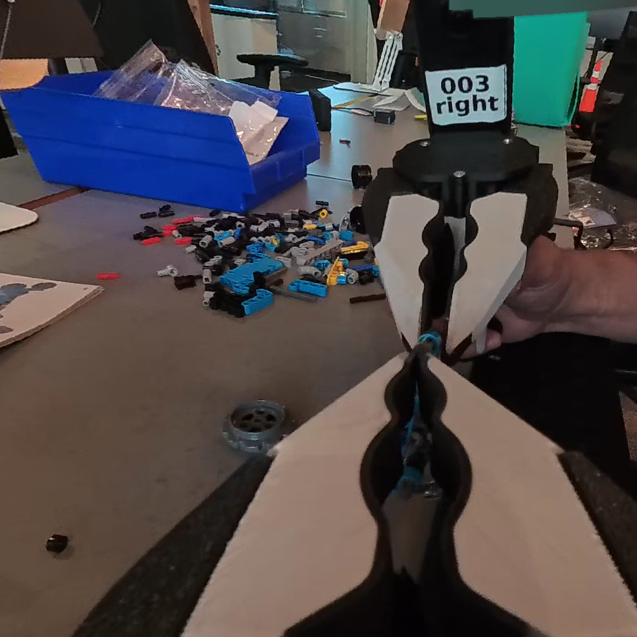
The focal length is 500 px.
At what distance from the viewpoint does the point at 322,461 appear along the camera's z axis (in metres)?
0.092

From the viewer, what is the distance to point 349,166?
34.15 inches

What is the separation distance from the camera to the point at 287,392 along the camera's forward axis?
0.331 metres

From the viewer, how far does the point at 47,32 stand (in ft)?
1.904

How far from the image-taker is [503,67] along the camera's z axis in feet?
0.804

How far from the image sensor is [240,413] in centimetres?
29.8

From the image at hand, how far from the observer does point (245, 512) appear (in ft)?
0.270

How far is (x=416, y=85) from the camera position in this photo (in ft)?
9.828
